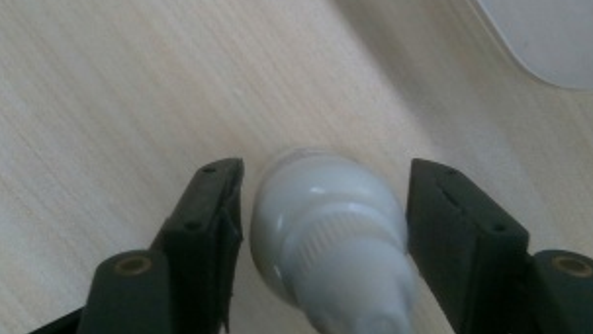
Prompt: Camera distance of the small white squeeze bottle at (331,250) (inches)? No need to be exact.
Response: 3in.

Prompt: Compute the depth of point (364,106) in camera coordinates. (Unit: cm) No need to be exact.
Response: 13cm.

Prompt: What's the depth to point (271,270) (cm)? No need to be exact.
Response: 9cm.

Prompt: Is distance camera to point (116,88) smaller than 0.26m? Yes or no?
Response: Yes.

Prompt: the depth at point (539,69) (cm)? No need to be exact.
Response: 14cm.

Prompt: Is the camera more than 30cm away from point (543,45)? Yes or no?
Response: No.

